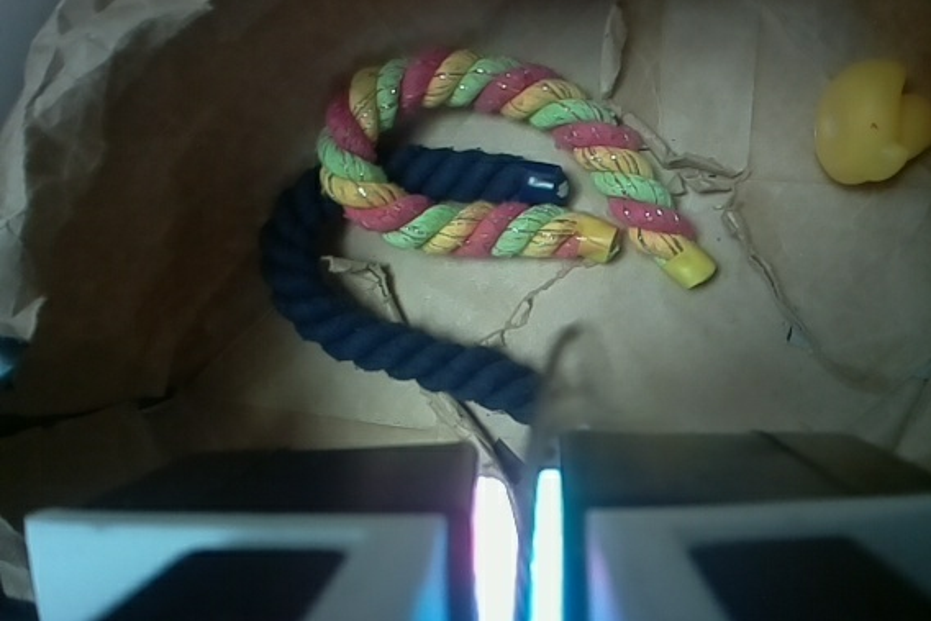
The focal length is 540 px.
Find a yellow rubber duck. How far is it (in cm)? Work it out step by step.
Location: (876, 122)
Endpoints: (818, 161), (912, 90)
Span in the image = √((912 - 818)² + (161 - 90)²) = 118 px
Physical span ≈ 3.1 cm
Depth = focal length · physical span / span in the image = 540 · 3.1 / 118 = 14.2 cm
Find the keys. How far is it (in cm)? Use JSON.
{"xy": [563, 367], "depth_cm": 18.2}
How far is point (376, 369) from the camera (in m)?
0.177
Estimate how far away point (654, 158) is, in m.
0.172
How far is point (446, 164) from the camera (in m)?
0.177
